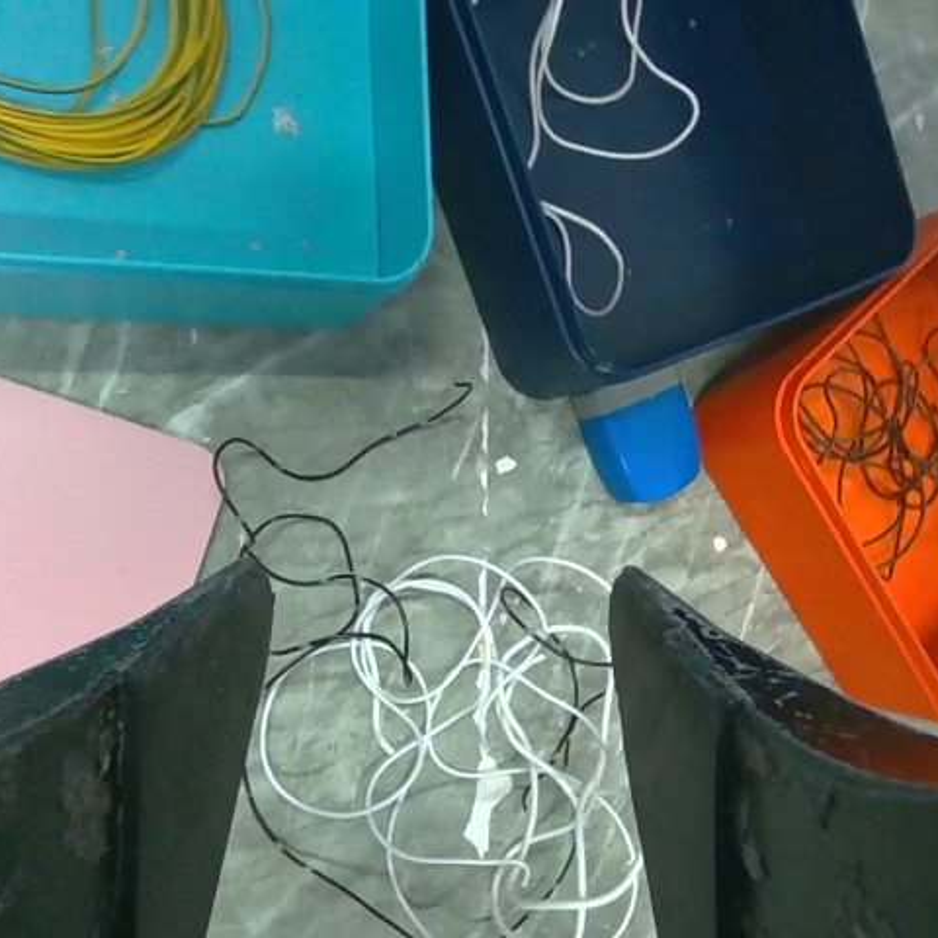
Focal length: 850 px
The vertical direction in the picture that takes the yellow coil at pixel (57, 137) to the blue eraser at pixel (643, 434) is down.
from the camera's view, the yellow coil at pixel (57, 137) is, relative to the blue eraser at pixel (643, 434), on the left.
